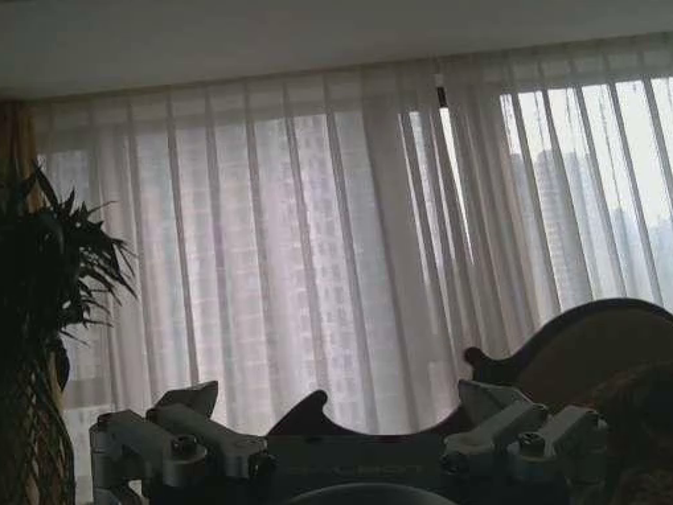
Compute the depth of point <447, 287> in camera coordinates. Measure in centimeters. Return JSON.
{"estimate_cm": 240.3}
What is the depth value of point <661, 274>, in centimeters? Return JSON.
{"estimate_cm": 249.0}
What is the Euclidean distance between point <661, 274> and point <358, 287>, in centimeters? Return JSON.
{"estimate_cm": 142.8}
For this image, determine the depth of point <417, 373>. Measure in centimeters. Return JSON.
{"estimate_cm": 232.2}
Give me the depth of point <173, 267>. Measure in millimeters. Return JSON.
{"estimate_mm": 2330}
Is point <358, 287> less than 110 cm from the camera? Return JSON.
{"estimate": false}
